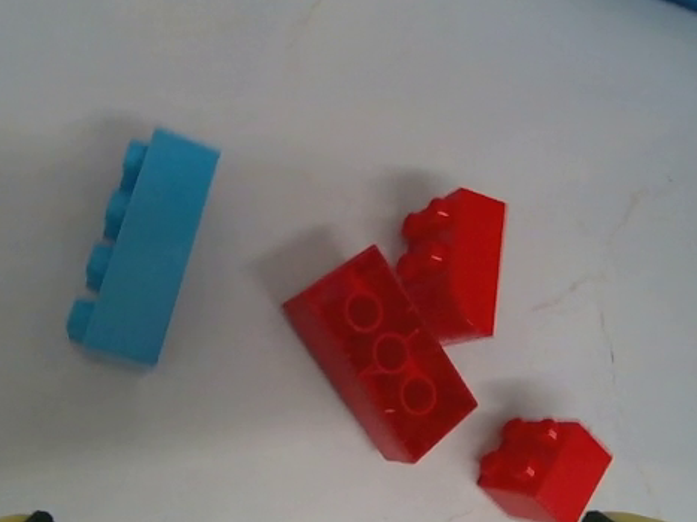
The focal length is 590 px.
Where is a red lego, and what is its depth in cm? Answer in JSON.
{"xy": [354, 318], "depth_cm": 18.3}
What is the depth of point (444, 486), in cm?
21.0
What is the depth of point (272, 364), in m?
0.195
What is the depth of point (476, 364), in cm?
22.2
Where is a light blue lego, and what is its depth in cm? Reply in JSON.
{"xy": [151, 221], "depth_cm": 15.7}
